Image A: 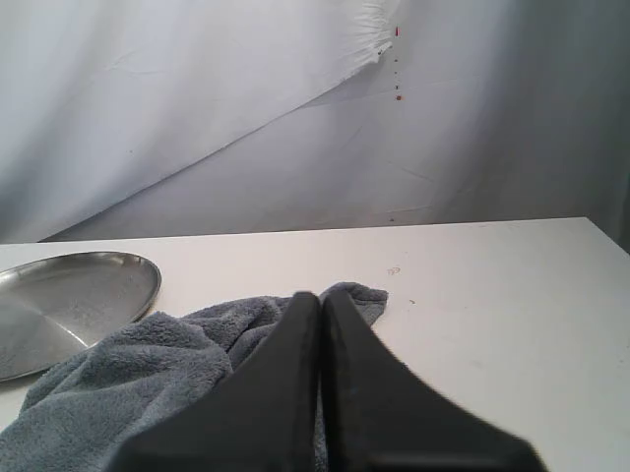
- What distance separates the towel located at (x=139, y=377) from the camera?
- around 31.1 centimetres
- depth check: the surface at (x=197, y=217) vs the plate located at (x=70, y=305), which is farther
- the surface at (x=197, y=217)
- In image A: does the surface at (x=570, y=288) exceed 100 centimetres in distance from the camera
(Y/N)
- N
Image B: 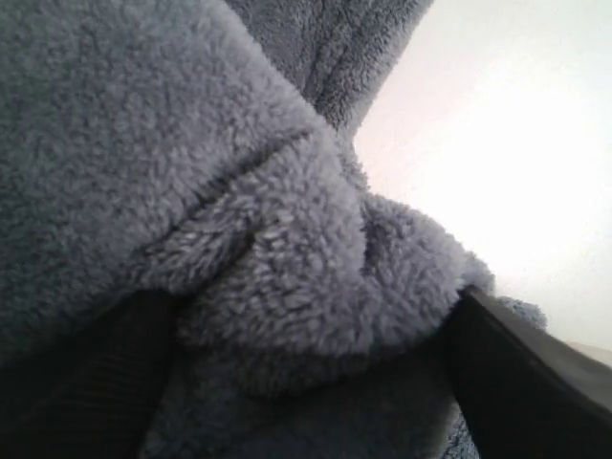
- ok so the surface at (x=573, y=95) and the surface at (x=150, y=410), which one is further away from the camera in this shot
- the surface at (x=573, y=95)
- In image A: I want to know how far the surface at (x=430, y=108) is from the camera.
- around 87.7 centimetres
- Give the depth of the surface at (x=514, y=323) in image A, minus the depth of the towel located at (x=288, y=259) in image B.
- 37.6 centimetres
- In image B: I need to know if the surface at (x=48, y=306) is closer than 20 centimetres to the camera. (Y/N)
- Y
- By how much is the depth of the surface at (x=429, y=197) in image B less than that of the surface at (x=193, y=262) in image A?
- 47.0 centimetres
